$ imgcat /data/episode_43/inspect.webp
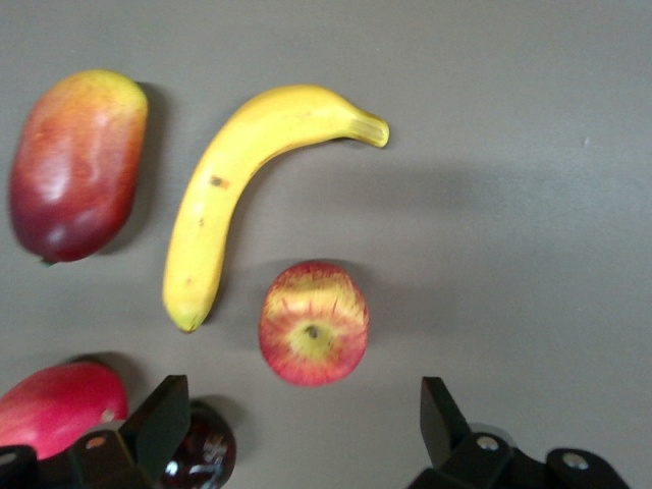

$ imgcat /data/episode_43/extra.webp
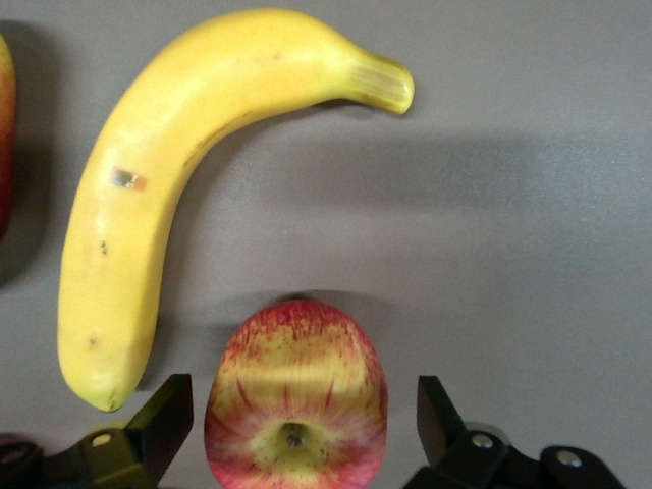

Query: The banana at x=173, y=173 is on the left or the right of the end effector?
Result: Left
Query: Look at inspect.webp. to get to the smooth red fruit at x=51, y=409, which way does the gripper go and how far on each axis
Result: 0.155 m left; 0.039 m down; 0.065 m forward
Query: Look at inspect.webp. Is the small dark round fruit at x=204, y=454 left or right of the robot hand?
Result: Left
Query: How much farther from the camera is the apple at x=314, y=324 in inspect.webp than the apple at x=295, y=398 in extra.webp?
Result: 0.103 m
